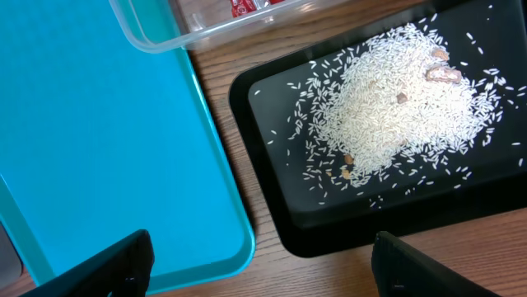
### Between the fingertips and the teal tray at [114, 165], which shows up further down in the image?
The fingertips are further down in the image.

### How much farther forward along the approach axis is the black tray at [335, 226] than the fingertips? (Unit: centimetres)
About 15.5 centimetres.

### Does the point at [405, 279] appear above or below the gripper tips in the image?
The point at [405, 279] appears below the gripper tips in the image.

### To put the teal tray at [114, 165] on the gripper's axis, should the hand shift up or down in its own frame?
To aim directly at the teal tray at [114, 165], the end effector must shift, in its own frame, down.

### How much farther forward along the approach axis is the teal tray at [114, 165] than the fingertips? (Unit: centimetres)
About 19.7 centimetres.

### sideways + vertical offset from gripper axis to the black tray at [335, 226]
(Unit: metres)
Move the gripper 0.079 metres to the right and 0.125 metres down.

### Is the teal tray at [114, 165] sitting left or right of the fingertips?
Left, judging by the image.

